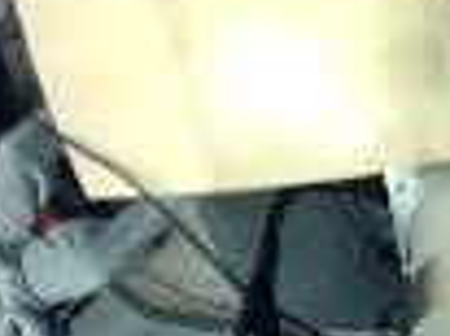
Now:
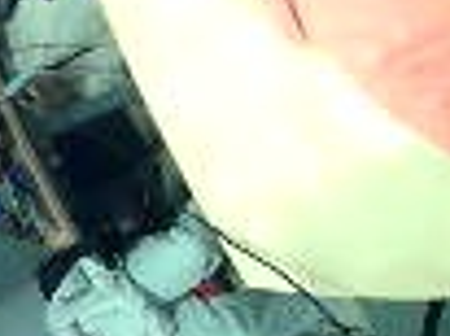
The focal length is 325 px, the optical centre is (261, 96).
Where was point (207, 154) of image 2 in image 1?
[59, 31]
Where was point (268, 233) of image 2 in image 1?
[109, 121]
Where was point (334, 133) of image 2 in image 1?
out of view
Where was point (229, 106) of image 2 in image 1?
out of view
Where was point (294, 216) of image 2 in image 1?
[136, 92]
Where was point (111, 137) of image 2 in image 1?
out of view
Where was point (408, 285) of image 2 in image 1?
[249, 173]
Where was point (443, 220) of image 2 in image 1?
[283, 81]
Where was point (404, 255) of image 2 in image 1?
[244, 130]
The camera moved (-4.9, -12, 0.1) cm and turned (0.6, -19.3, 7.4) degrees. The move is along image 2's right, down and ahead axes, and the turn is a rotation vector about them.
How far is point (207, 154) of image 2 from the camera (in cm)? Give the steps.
In image 1: (59, 31)
Lens distortion: too large to triangulate
Depth ≈ 39.3 cm
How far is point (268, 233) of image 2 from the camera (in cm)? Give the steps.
In image 1: (109, 121)
Lens distortion: too large to triangulate
Depth ≈ 37.6 cm
